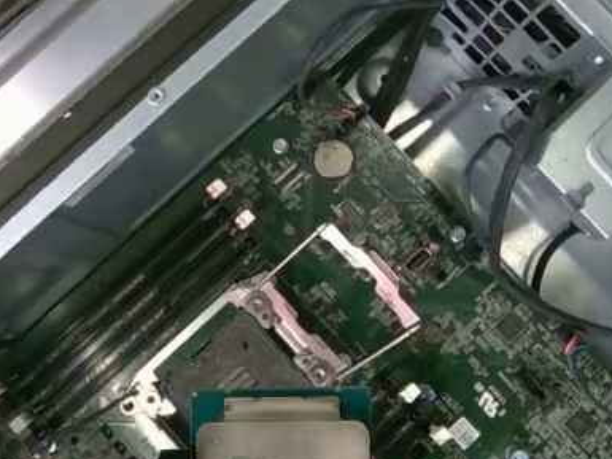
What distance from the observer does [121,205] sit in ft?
0.869

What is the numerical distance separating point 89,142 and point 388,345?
0.196 m

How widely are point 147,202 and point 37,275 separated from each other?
2.39 inches

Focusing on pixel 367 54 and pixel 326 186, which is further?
pixel 367 54

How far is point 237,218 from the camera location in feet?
0.995

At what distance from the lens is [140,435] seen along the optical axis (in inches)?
12.12

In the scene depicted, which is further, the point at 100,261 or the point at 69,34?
the point at 69,34

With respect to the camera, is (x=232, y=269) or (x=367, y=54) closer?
(x=232, y=269)

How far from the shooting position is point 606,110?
0.831 ft

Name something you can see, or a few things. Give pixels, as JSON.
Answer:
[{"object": "cpu cover", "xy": [372, 269]}]

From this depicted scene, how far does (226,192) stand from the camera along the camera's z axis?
312mm

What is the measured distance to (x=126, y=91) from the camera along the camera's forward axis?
0.172 metres

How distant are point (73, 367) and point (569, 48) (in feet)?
0.891

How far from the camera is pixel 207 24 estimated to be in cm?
17.6

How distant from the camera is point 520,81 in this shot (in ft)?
1.035

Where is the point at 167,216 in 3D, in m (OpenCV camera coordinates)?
(-0.071, -0.006, 0.317)

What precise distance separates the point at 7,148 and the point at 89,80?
60mm

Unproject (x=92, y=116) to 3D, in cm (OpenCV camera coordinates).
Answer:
(-5.9, -3.1, 17.1)
